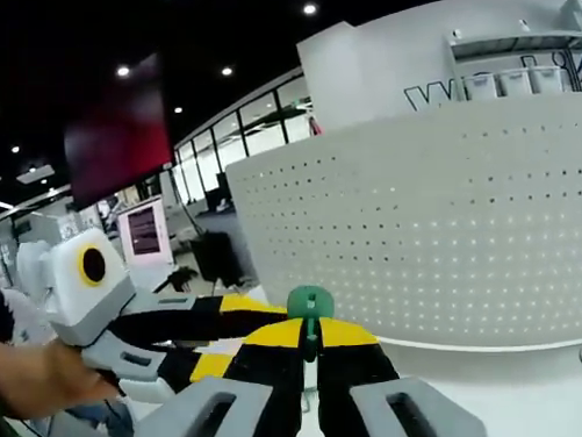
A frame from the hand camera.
Operator: The point at (475,271) is how far from the point at (291,153) (cm)? A rough figure will do.
Robot: approx. 32cm
Operator: Estimate the distance between the camera and the point at (475,271). Answer in cm. A rough figure will do.
Robot: approx. 25cm
Operator: Depth to the point at (353,291), please. Answer in cm. A rough figure will do.
Robot: approx. 39cm
Operator: is the point at (123,199) closer than 200cm to the camera
Robot: nope
Operator: Estimate the true distance between the point at (275,97) and the point at (335,330). Answer in cm. A rough figure will do.
Robot: approx. 428cm
Operator: Distance of the point at (335,330) from the lens (cm)? A rough figure will do.
Robot: approx. 10cm
Operator: please estimate depth for the point at (291,153)
Answer in cm. A rough figure will do.
Robot: approx. 38cm
Operator: Depth reading at the point at (275,97) (cm)? A rough figure will do.
Robot: approx. 381cm
